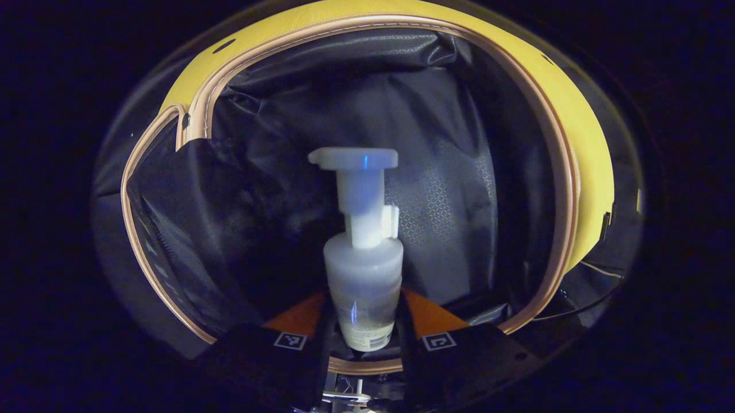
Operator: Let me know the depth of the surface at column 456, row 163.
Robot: about 0.129 metres
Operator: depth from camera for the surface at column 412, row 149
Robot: about 0.126 metres
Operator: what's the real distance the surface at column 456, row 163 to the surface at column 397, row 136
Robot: about 0.052 metres
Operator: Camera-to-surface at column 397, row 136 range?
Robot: about 0.124 metres
